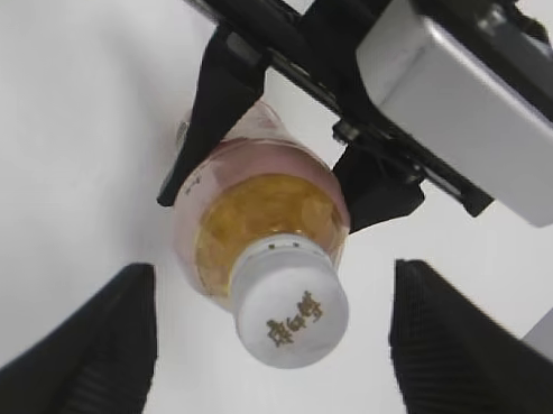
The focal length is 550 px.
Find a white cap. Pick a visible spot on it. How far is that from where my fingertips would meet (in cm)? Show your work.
Where the fingertips would meet: at (278, 307), depth ≈ 12.1 cm
White cap: at (289, 304), depth ≈ 15.5 cm
Ahead = object depth - fingertip depth = 15.5 - 12.1 = 3.4 cm
Right of the fingertips ≈ 0.3 cm
Down from the fingertips ≈ 0.6 cm
Total distance = √(ahead² + right² + down²) = √(3.4² + 0.3² + 0.6²) = 3.5 cm
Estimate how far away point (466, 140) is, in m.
0.152
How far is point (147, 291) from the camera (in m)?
0.112
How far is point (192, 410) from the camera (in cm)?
37.7
